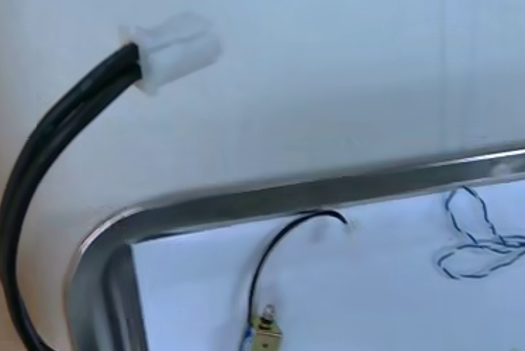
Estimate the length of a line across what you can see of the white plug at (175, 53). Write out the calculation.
Physical size: about 2.2 cm
Opposite edges: (166, 19), (182, 75)
Size in pixels = sqrt((182 - 166)^2 + (75 - 19)^2) = 58 px
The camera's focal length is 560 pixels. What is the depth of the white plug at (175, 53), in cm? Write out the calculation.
Distance from the camera = focal length * physical size / size in pixels = 560 * 2.2 / 58 = 21.2 cm
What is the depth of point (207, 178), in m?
0.24
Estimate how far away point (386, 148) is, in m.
0.25
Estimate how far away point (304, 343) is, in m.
0.27
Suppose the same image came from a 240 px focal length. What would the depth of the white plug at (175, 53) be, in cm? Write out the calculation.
Distance from the camera = focal length * physical size / size in pixels = 240 * 2.2 / 58 = 9.1 cm
